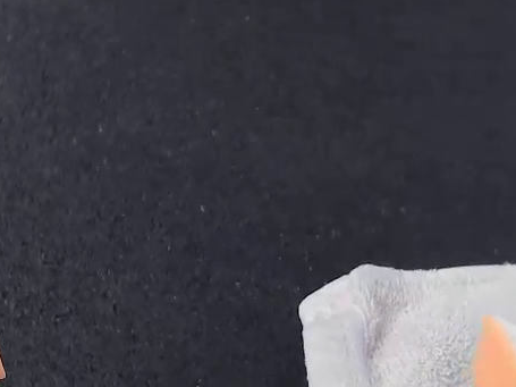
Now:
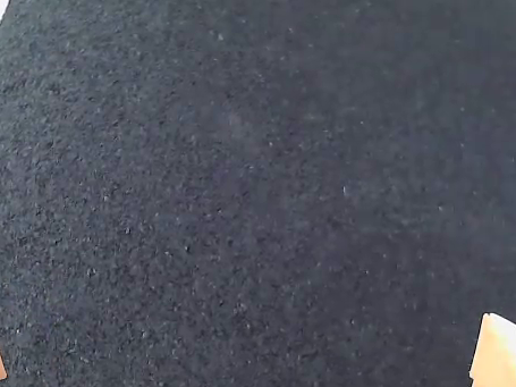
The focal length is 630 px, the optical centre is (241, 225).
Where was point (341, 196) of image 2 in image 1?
[96, 136]
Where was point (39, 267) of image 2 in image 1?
out of view
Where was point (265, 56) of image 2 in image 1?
[28, 2]
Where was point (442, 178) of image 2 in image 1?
[217, 97]
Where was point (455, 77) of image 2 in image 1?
out of view
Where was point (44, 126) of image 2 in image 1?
out of view
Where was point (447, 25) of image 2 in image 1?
out of view
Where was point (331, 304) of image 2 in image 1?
[84, 256]
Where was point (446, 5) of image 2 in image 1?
out of view
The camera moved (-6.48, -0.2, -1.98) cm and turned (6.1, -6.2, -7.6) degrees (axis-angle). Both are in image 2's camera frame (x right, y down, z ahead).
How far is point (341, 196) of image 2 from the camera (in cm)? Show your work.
Match in image 1: (96, 136)
Lens distortion: small
Without the rotation = (96, 136) rotated by (-6.1, 6.2, 7.6) degrees = (176, 191)
Parallax in x = 176 − 341 = -165 px
Pixels from centre = 176 − 241 = -65 px
Depth = (focal length × move right − pixels from centre × move ahead) ÷ parallax = (630 × (-6.48) − (-65) × (-1.98)) ÷ (-165) = (-4082.4 − 128.7) ÷ (-165) = -4211.1 ÷ (-165) = 25.5 cm
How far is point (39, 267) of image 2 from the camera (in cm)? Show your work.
Match in image 1: out of view, so can't triangulate
Depth by eye ≈ 22.3 cm
